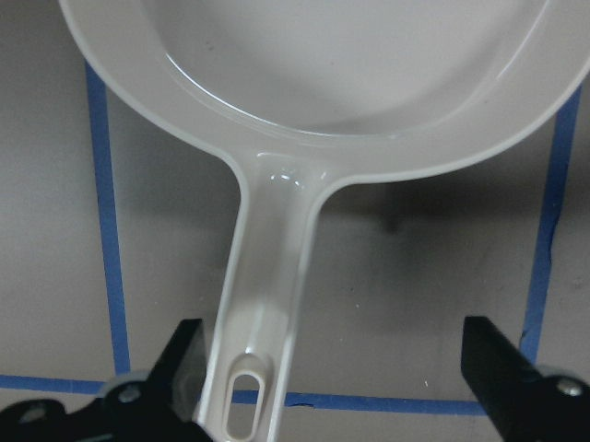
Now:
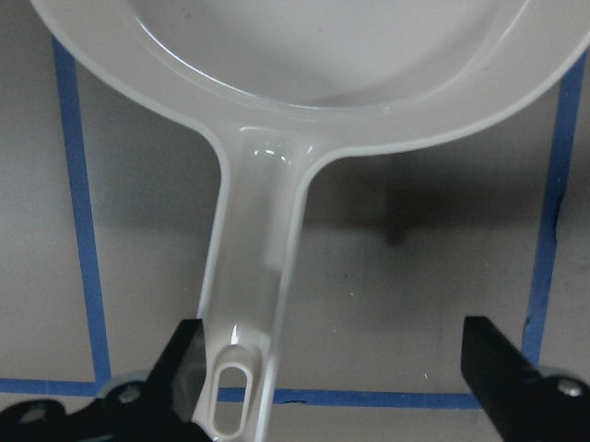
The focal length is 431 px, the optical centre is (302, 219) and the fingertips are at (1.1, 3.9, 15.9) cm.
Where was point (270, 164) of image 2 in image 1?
[285, 188]
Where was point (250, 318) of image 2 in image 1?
[263, 329]
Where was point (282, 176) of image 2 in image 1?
[296, 199]
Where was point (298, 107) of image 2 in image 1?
[311, 134]
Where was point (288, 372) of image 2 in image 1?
[296, 377]
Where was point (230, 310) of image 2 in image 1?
[245, 321]
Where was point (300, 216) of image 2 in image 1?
[311, 238]
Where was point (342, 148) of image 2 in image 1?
[351, 175]
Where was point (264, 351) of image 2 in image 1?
[276, 359]
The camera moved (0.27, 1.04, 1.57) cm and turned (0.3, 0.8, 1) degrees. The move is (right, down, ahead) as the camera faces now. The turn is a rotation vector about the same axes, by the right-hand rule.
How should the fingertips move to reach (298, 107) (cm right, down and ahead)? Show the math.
In image 1: (311, 134)
Lens distortion: small
Corrected for the turn = (311, 134) rotated by (-0.3, -0.8, -1) degrees = (304, 136)
Shift in y = 136 - 107 = 29 px
Pixels from centre = 136 - 219 = -83 px
Depth = (focal length × move down - pixels from centre × move ahead) / shift = (431 × 1.04 - (-83) × 1.57) / 29 = (448.24 - (-130.31)) / 29 = 578.55 / 29 = 19.9 cm
Right of the camera = (x - centre x) × depth / focal length = (298 - 302) × 19.9 / 431 = -0.2 cm
Down from the camera = (y - centre y) × depth / focal length = (107 - 219) × 19.9 / 431 = -5.2 cm
From the fingertips = (right, down, depth) - fingertips = (-0.2, -5.2, 19.9) - (1.1, 3.9, 15.9) = (-1.3, -9.1, 4.0) cm
Would closing now pinch that exact spot? no
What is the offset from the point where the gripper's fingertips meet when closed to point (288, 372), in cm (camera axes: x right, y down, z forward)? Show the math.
In image 1: (296, 377)
Lens distortion: small
Corrected for the turn = (296, 377) rotated by (-0.3, -0.8, -1) degrees = (293, 380)
Shift in y = 380 - 372 = 8 px, too small to triangulate
Depth ≈ 24.1 cm
Right of the camera = (x - centre x) × depth / focal length = (288 - 302) × 24.1 / 431 = -0.8 cm
Down from the camera = (y - centre y) × depth / focal length = (372 - 219) × 24.1 / 431 = 8.6 cm
From the fingertips = (right, down, depth) - fingertips = (-0.8, 8.6, 24.1) - (1.1, 3.9, 15.9) = (-1.9, 4.7, 8.2) cm
Would closing now pinch that exact spot? no
